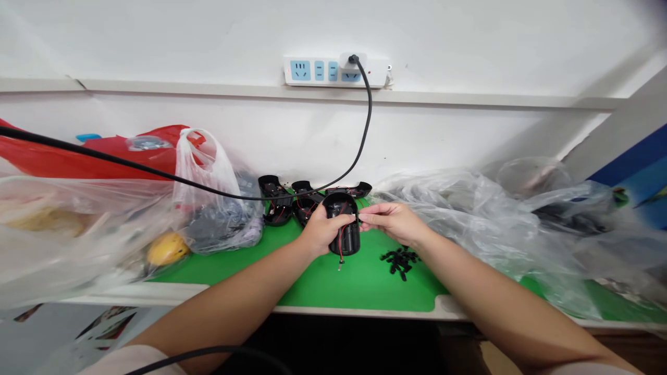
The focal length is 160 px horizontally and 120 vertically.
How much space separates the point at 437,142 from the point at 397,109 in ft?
0.515

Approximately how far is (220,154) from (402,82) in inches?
14.94

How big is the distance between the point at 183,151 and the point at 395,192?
47.7 centimetres

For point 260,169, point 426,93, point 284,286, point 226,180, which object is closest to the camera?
point 284,286

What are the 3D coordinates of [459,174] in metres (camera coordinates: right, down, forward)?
(0.314, -0.045, 0.423)

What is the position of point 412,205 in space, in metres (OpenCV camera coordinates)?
(0.161, 0.049, 0.350)

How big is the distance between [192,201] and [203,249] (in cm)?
11.7

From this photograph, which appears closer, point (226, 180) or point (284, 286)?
point (284, 286)

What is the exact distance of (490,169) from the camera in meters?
0.470

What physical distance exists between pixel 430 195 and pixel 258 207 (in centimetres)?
40.5

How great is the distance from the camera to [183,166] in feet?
0.887

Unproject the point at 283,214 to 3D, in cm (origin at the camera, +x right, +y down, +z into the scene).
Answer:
(-13.5, 8.9, 41.4)

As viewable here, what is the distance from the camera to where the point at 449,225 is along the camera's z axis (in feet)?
0.981

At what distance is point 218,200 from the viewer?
11.46 inches

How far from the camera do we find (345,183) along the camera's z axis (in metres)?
0.529

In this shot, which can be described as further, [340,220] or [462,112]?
[462,112]

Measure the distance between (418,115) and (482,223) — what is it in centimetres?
32.2

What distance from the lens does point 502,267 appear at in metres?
0.259

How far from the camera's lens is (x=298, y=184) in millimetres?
486

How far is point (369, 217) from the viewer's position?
0.967 ft

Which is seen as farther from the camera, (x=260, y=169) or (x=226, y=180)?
(x=260, y=169)

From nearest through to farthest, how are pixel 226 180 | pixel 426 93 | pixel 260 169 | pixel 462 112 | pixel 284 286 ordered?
1. pixel 284 286
2. pixel 226 180
3. pixel 426 93
4. pixel 462 112
5. pixel 260 169

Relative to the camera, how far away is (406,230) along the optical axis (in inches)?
10.36
